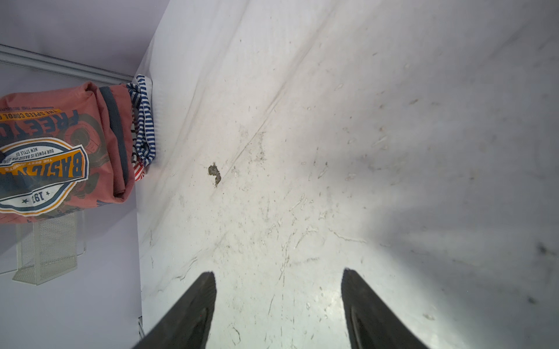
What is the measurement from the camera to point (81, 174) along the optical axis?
34.9 centimetres

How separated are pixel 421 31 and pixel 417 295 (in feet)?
0.383

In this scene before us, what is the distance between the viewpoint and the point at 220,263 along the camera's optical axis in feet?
0.757

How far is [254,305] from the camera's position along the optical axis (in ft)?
0.613

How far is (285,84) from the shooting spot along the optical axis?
0.493 feet

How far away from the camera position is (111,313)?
59.2 cm

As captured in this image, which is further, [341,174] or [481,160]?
[341,174]

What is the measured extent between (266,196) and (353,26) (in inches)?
4.96

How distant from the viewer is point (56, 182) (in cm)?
33.5

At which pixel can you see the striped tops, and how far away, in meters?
(145,120), 0.411 meters

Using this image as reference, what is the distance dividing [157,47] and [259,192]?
15.47 inches

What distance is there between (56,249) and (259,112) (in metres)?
0.568

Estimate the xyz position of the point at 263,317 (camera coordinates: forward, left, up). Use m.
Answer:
(0.179, 0.012, -0.126)

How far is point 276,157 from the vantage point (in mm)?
160

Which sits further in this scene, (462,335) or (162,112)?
(162,112)

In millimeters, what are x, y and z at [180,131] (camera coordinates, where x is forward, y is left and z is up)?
(312, 153, 58)

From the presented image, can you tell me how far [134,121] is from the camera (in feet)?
1.377

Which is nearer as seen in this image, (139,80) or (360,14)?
(360,14)
